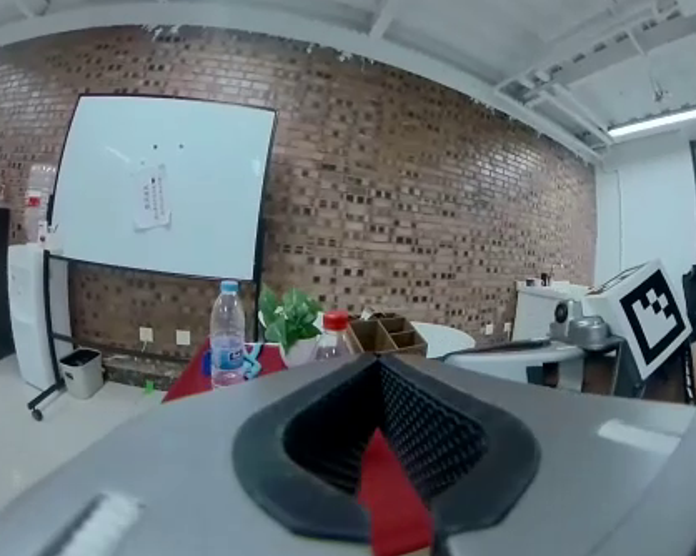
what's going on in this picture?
it's a wide-angle view of a room from a gripper camera, with a whiteboard by a patterned wall, bottles and a leafy plant on a red surface, and a black-and-white marker on the right.
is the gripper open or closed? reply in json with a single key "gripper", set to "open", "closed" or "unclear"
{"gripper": "unclear"}
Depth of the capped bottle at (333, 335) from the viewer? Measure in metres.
0.32
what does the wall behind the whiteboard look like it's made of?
it looks like it's made of brick.
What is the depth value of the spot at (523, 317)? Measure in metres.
2.08
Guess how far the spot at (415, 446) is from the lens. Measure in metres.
0.08
